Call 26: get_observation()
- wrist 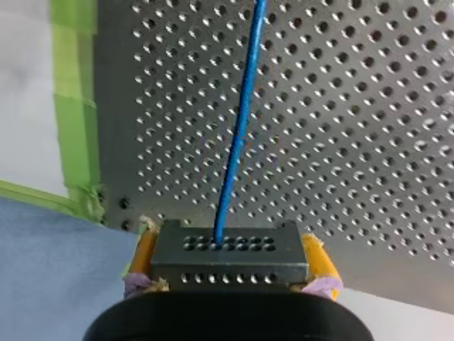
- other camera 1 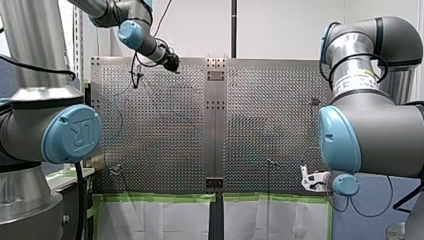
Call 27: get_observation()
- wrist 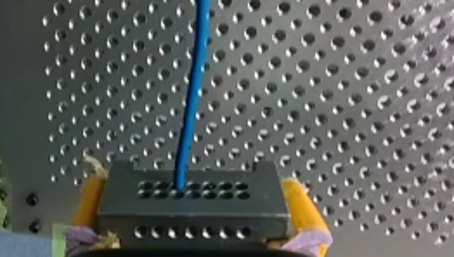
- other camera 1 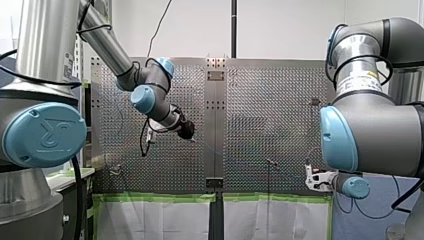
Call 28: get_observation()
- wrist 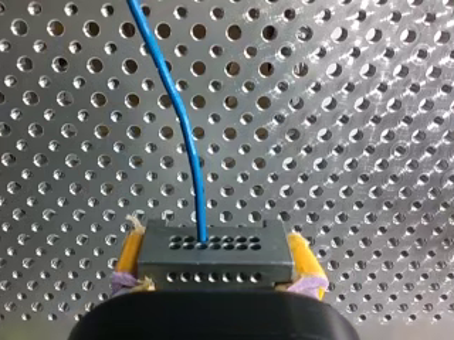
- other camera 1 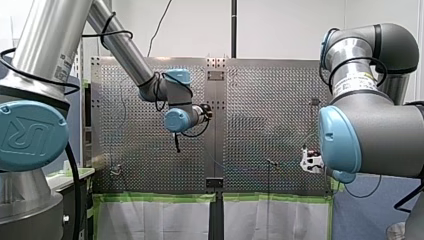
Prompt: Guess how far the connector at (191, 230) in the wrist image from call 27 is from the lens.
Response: 114 millimetres

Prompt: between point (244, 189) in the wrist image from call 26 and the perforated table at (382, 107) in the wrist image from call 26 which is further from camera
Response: point (244, 189) in the wrist image from call 26

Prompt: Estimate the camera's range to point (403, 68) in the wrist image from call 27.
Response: 370 millimetres

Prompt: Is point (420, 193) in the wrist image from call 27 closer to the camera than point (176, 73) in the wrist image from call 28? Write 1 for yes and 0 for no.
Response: 0

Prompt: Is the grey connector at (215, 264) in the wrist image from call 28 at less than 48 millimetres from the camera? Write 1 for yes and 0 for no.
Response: 0

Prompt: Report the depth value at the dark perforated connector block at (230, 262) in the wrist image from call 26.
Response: 110 millimetres

